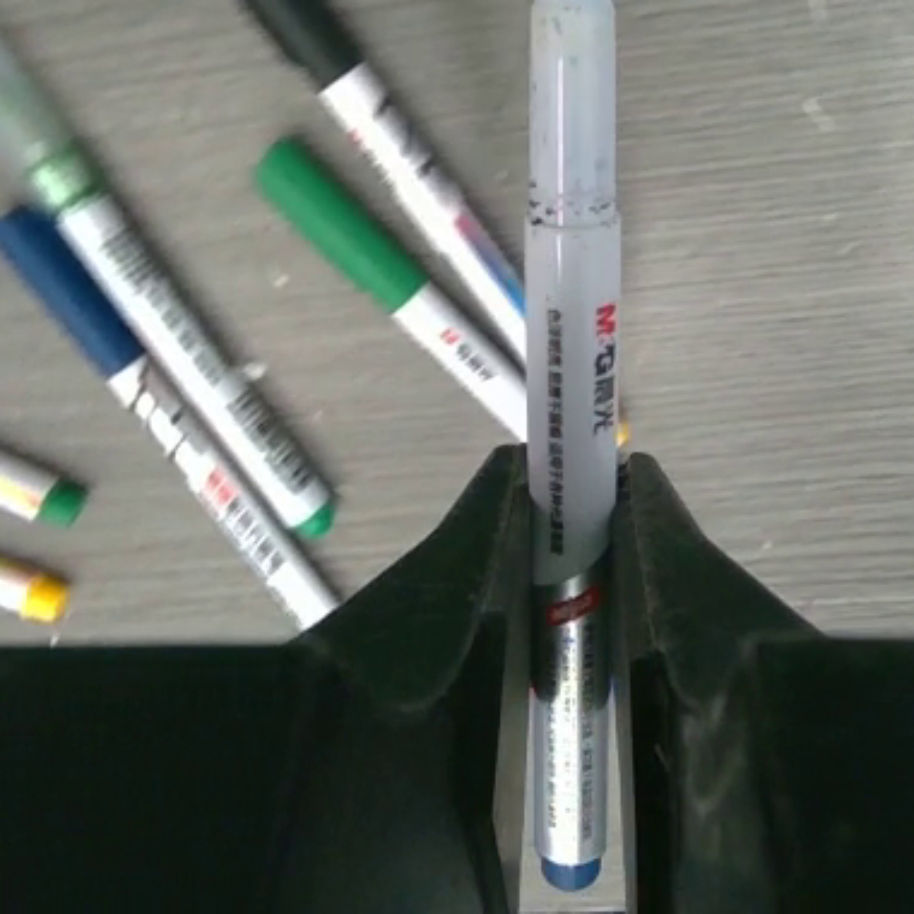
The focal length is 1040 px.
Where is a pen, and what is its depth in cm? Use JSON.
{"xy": [20, 119], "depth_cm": 21.6}
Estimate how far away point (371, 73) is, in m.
0.211
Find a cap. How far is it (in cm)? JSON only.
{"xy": [294, 181], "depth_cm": 21.4}
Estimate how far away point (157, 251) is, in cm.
23.2
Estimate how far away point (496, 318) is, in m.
0.226
